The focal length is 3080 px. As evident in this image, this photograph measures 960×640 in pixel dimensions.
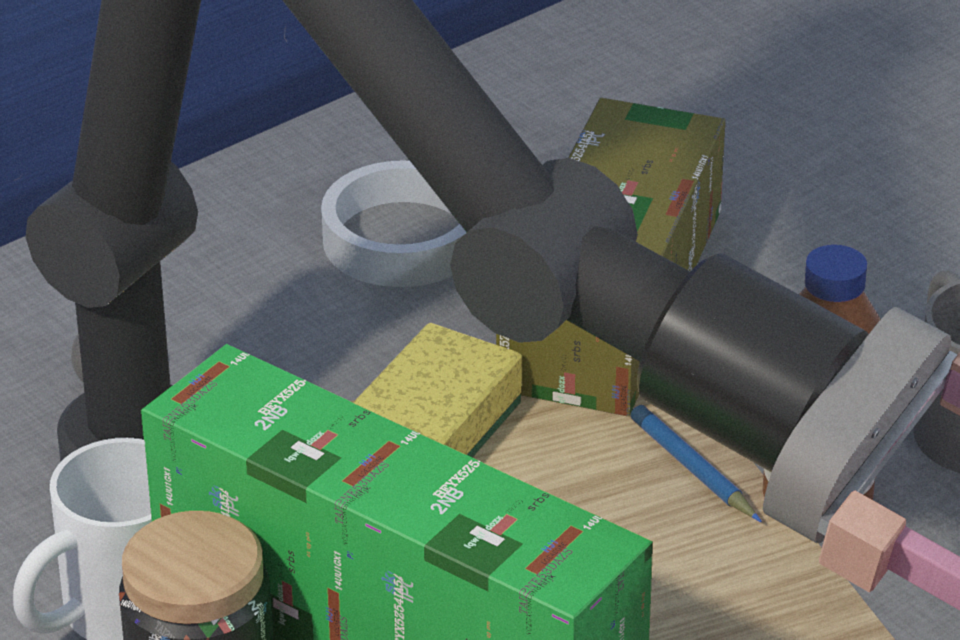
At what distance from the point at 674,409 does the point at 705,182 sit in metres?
0.44

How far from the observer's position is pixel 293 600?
1.40 meters

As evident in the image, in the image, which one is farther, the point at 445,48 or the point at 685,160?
the point at 685,160

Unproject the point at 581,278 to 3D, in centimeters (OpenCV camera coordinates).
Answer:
(4.4, -1.8, 133.7)

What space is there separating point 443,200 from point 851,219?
19.75 inches

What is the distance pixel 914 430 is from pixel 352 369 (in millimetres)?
307

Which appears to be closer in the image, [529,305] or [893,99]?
[529,305]

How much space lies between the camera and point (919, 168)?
72.53 inches

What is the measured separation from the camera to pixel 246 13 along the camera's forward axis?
2.00 meters

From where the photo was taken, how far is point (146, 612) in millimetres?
1353

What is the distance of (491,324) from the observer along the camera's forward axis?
136.3cm

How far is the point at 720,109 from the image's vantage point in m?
1.89

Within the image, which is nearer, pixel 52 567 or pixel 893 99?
pixel 52 567

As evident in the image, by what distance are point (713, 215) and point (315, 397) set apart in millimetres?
449

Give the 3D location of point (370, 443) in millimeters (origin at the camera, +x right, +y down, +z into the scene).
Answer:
(-49, 55, 1374)

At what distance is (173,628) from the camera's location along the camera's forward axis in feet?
4.43

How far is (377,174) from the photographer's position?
5.908 feet
